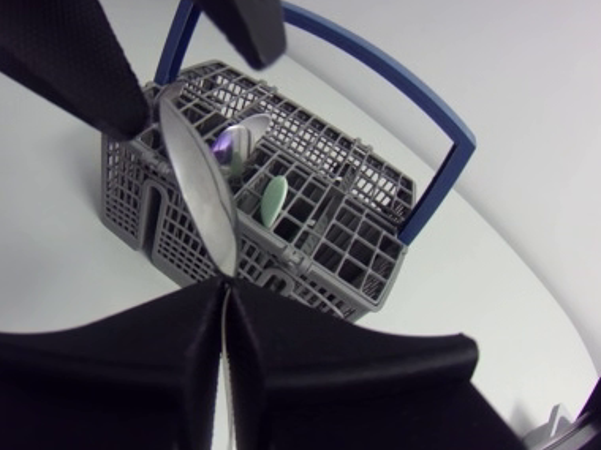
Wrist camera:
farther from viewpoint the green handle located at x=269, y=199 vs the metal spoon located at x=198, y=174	the green handle
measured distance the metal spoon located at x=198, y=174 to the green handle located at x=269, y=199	100 millimeters
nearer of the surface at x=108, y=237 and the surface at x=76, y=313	the surface at x=76, y=313
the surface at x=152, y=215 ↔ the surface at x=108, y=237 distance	65 millimeters
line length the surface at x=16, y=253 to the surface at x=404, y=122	606 millimeters
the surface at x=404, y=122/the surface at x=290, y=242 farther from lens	the surface at x=404, y=122
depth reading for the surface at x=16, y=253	229 millimeters
